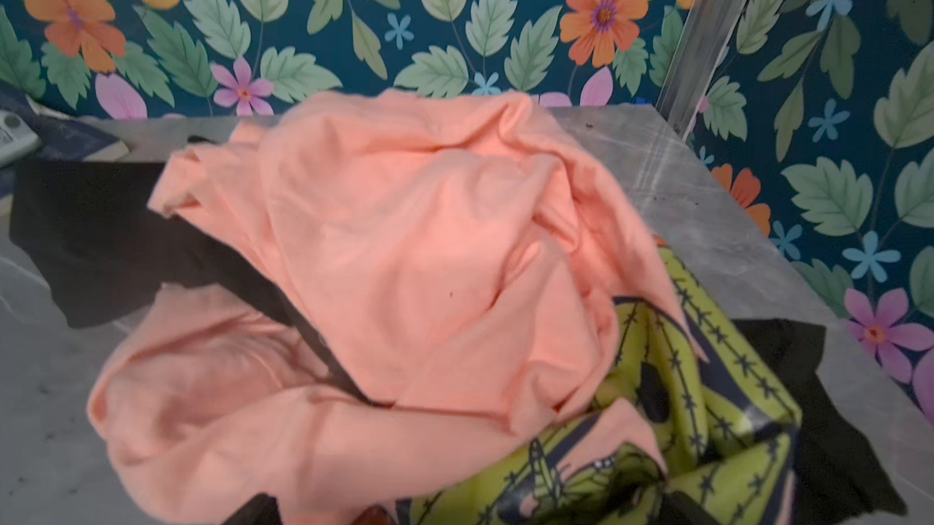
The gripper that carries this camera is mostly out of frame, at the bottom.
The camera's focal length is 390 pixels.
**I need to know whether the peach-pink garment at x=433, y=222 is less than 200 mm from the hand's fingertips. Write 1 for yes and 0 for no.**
1

